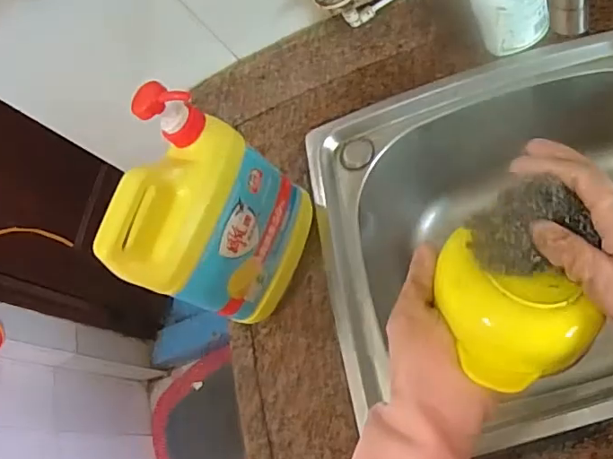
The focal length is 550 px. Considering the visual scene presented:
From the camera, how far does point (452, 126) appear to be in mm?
616

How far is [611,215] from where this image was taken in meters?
0.292

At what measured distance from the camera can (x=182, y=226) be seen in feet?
1.408

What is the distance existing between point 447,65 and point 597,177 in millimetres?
323

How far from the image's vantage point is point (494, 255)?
0.307 meters

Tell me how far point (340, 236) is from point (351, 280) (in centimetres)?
5.2

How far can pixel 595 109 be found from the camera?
23.97 inches

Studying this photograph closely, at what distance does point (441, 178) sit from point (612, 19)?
274 millimetres

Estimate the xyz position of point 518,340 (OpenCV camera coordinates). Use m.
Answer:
(0.125, 0.065, 0.302)

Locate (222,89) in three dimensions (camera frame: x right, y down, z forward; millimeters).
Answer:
(-108, -169, 644)

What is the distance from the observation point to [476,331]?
0.314 metres

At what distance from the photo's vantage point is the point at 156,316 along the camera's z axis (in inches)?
61.68

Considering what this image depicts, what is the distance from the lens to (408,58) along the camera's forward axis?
24.29 inches

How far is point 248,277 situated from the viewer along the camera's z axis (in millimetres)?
508

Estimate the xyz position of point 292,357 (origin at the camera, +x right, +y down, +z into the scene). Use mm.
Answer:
(-16, 126, 543)
